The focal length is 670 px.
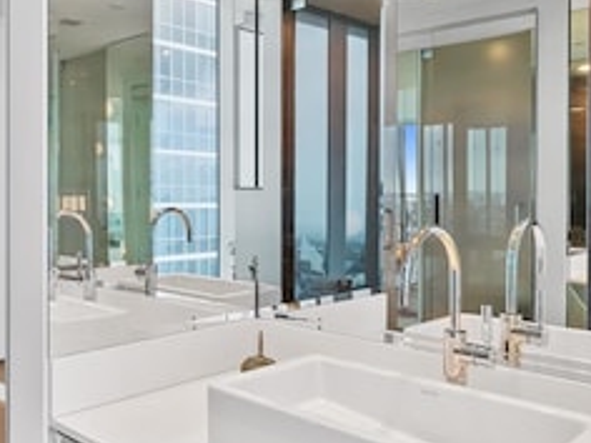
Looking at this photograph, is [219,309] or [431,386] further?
[219,309]

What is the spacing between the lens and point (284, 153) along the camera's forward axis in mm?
2056

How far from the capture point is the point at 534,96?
5.03 ft

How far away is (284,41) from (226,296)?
2.57 ft

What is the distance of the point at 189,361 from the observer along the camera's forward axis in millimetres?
1868

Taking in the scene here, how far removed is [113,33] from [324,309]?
977 mm

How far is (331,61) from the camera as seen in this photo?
6.46 feet

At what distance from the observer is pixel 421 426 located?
1548 mm

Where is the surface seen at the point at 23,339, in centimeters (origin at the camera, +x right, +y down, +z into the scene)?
(-69, 30, 160)

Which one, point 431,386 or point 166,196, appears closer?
point 431,386

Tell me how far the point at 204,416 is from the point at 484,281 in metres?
0.71

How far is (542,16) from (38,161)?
1.14m

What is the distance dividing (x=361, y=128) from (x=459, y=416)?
0.77 m

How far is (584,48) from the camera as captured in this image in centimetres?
147

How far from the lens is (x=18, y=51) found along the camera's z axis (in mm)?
1557

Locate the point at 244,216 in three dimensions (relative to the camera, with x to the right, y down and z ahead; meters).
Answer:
(-0.17, -0.02, 2.04)

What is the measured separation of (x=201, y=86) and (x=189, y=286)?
1.92ft

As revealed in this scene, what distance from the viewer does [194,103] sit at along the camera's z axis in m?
1.92

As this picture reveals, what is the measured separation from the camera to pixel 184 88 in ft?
6.24

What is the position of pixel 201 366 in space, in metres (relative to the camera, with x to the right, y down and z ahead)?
(-0.28, 0.40, 1.90)
